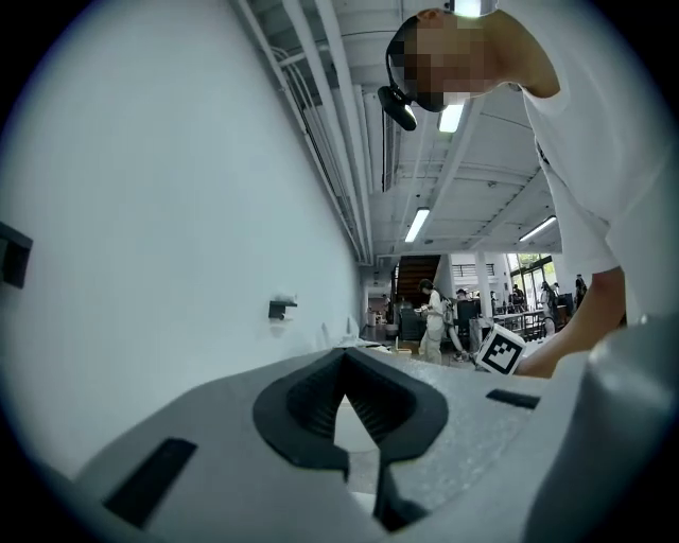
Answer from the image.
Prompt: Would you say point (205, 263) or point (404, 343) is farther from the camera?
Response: point (404, 343)

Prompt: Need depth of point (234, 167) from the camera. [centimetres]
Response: 60

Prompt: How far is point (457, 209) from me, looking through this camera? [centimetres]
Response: 258

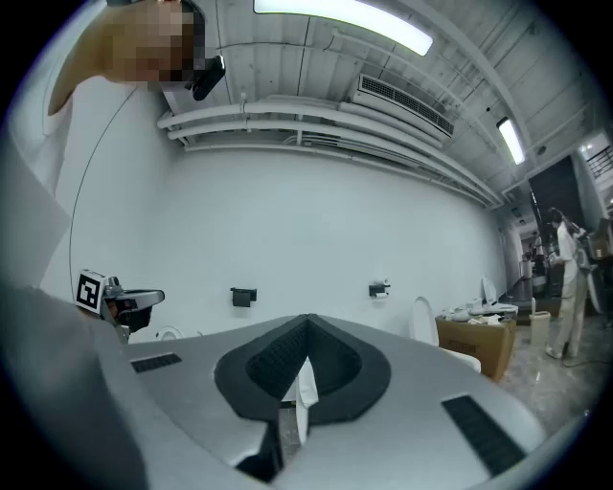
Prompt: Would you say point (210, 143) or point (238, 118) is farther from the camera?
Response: point (210, 143)

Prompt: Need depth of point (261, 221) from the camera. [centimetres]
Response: 123

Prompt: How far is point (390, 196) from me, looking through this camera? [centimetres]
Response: 154

